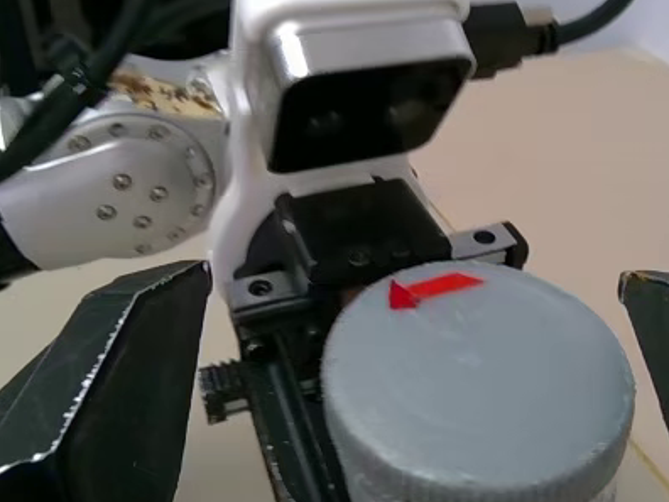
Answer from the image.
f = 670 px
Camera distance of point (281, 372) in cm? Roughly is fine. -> about 15 cm
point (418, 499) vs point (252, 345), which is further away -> point (252, 345)
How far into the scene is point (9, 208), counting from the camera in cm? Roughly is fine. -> about 21 cm
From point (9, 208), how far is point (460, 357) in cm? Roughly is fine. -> about 17 cm
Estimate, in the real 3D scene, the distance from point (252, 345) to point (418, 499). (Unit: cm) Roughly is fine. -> about 7 cm
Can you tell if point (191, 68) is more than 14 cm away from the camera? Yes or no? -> yes
